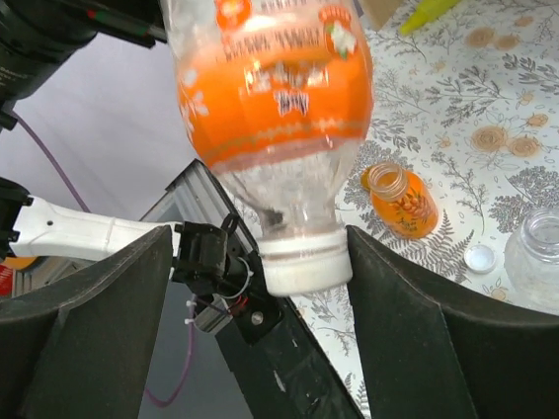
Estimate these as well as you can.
### In photo terms, if a rope tied to the short orange bottle at pixel 403,202 is pulled rightwards, does the short orange bottle at pixel 403,202 move toward the centre or away from the centre?
1: away from the centre
2: toward the centre
1: away from the centre

### Would you be wrong to say the short orange bottle at pixel 403,202 is in neither the centre nor the right of the picture?
1: no
2: yes
2: yes

